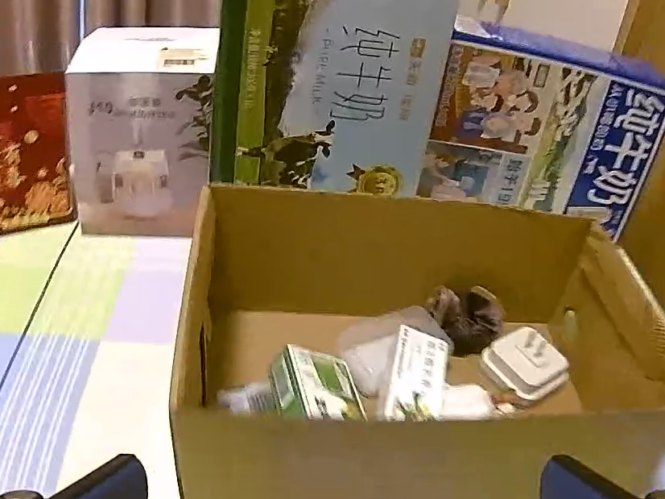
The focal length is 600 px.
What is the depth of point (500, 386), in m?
0.50
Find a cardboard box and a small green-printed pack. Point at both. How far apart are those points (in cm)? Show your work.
Cardboard box: pixel (282, 270), depth ≈ 50.3 cm
Small green-printed pack: pixel (313, 386), depth ≈ 42.3 cm
Offset across the image ≈ 9.3 cm
Depth offset = 50.3 − 42.3 = 8.0 cm
Total distance = √(offset across the image² + depth offset²) = √(9.3² + 8.0²) = 12.3 cm
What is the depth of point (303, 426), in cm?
30.2
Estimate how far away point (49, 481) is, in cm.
37.9
